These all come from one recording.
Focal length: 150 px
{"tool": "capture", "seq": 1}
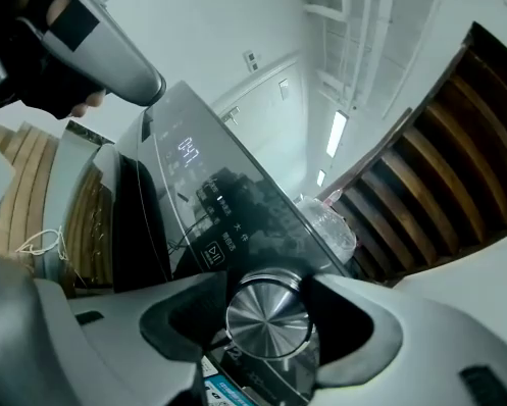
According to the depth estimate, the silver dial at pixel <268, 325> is 0.08 metres from the camera.
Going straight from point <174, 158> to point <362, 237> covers 1.95 metres.
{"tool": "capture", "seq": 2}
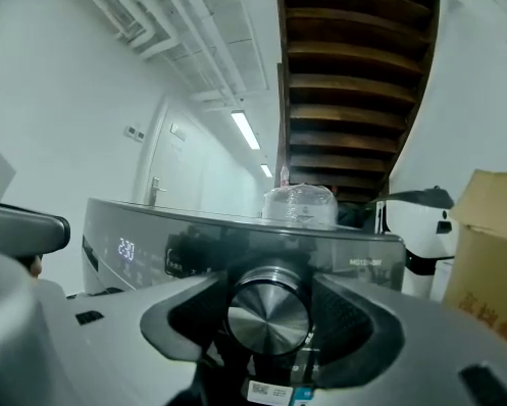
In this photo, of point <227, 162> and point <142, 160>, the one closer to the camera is point <142, 160>.
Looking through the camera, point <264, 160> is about 3.90 metres away.
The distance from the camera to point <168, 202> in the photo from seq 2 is 1.73 metres.
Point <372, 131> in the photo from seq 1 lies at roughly 1.60 metres from the camera.
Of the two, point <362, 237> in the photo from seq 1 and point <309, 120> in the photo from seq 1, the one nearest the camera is point <362, 237> in the photo from seq 1.
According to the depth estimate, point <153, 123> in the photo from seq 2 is 1.37 metres from the camera.
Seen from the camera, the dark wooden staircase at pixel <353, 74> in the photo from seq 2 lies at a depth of 0.90 metres.
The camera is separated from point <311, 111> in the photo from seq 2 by 1.20 metres.
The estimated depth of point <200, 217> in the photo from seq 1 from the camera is 0.14 metres.
